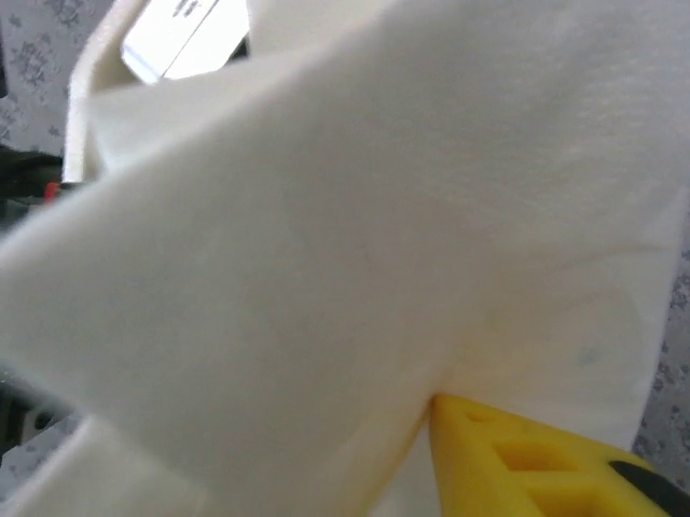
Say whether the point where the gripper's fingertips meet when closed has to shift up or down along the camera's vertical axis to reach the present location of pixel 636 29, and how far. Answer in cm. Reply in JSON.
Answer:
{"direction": "up", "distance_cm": 8.0}

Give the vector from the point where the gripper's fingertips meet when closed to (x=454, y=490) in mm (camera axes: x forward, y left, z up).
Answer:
(-18, -18, -6)

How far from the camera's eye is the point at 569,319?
0.307 feet

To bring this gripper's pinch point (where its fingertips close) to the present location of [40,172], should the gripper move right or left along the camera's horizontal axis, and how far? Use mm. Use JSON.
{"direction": "left", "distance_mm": 93}

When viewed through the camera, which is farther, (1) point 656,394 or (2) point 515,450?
(1) point 656,394

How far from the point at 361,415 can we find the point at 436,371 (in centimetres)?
1.9

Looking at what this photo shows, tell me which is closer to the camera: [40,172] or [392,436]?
[392,436]

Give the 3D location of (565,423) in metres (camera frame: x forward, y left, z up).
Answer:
(0.102, -0.054, -0.040)

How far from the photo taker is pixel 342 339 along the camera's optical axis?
0.259 feet

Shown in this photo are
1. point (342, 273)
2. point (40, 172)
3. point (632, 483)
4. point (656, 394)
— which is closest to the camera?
point (632, 483)

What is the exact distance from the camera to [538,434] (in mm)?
72

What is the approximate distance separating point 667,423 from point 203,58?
713 millimetres

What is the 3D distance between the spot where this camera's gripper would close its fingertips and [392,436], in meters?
0.011

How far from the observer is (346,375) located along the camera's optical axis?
79mm

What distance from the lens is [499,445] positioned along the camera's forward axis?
0.229 feet

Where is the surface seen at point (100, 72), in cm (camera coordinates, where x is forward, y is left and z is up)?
(9.5, 5.6, 4.2)

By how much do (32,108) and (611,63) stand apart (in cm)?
66.6

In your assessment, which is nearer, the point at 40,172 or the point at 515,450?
the point at 515,450

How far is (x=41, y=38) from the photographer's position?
0.526m

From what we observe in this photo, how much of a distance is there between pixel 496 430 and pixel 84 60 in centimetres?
11.4

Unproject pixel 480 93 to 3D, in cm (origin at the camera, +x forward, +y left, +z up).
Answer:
(7.2, -2.3, 2.9)

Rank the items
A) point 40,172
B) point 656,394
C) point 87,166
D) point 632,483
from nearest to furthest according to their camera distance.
point 632,483, point 87,166, point 40,172, point 656,394

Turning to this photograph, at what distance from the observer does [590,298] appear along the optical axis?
0.093 m

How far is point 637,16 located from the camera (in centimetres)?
8.1

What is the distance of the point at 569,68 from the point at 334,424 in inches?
3.14

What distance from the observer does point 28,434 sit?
9.6cm
